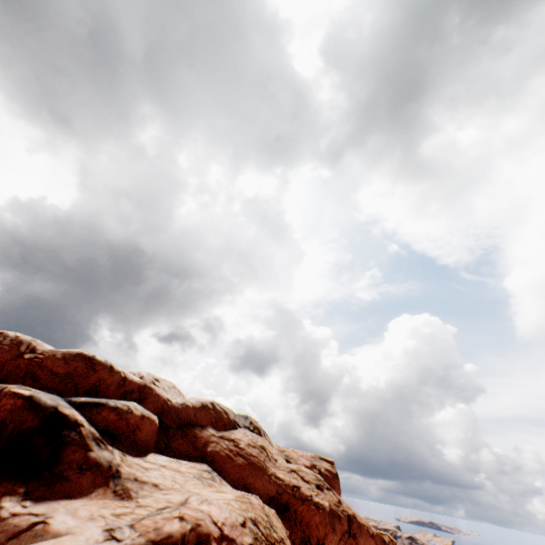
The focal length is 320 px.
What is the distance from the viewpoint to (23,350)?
24.7 metres

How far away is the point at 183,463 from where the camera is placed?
76.0 feet

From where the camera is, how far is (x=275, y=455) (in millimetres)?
31261

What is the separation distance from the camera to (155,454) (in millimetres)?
22611

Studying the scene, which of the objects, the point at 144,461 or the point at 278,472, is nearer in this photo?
the point at 144,461

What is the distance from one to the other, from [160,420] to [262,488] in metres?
10.3

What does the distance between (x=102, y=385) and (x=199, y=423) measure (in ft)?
32.0

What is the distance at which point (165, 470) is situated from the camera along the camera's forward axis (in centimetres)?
2025

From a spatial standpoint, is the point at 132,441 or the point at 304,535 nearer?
the point at 132,441

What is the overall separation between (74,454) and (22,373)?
1005 centimetres

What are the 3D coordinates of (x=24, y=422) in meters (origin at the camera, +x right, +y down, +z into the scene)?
(-14.20, 8.74, 17.16)

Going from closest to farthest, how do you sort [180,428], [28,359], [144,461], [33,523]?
1. [33,523]
2. [144,461]
3. [28,359]
4. [180,428]

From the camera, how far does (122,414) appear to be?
2204 centimetres

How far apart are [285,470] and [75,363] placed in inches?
845

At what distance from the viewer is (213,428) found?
29574 millimetres

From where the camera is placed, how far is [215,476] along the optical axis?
77.4 ft

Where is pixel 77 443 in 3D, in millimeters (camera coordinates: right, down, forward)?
(-11307, 10067, 17409)

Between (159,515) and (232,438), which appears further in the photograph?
(232,438)

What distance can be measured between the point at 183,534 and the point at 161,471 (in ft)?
24.2

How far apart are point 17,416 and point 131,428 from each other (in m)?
7.38

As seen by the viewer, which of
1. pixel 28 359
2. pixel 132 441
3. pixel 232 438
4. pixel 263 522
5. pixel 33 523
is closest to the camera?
pixel 33 523

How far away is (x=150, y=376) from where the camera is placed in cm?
3759

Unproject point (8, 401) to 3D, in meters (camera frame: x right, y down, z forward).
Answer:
(-15.34, 7.62, 17.49)
